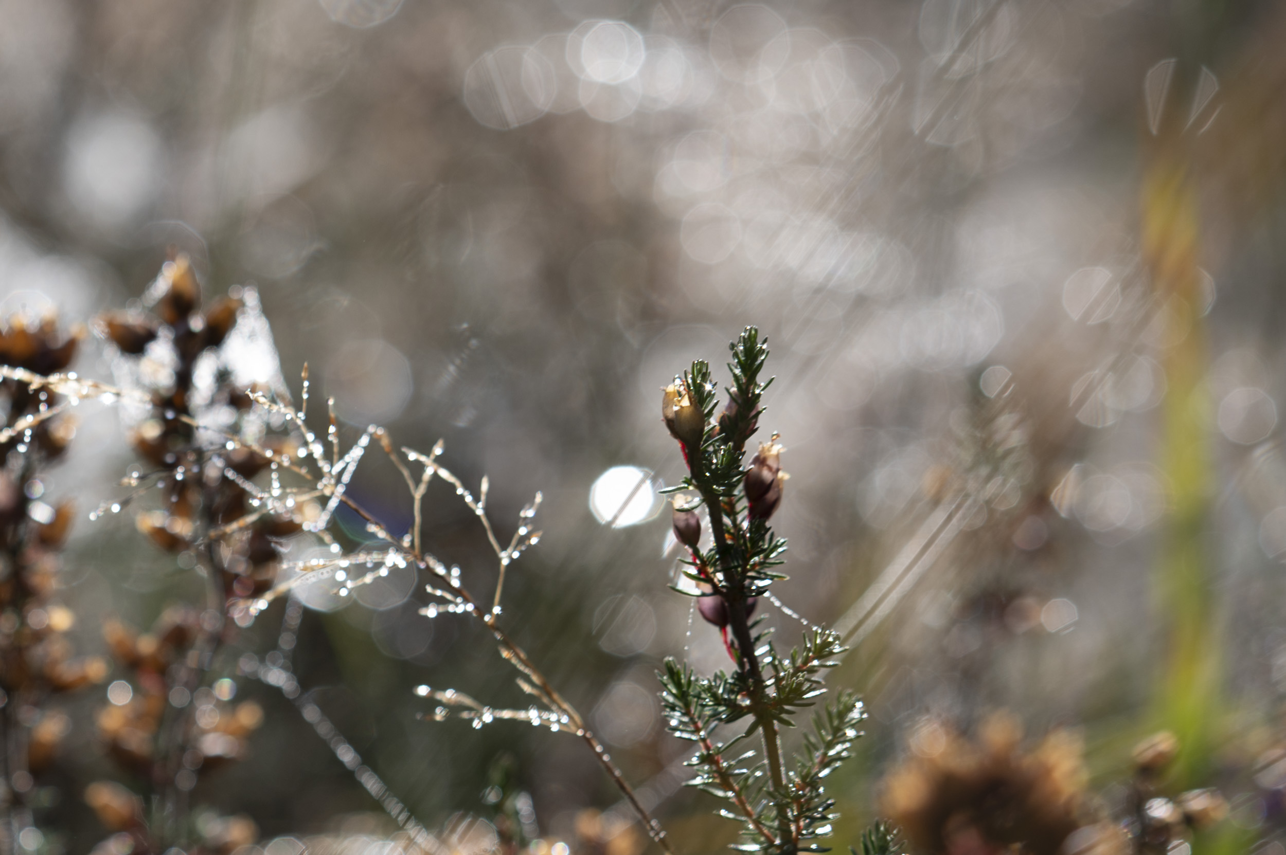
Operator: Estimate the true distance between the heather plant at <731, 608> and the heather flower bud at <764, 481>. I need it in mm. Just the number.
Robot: 12
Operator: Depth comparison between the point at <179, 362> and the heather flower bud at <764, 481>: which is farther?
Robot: point at <179, 362>
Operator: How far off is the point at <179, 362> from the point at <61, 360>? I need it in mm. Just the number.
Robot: 18
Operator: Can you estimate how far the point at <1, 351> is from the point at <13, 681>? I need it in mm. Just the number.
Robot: 47
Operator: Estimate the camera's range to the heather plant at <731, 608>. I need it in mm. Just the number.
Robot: 118
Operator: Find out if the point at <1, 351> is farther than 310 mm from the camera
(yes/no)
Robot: no
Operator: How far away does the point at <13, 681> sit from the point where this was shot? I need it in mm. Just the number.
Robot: 176
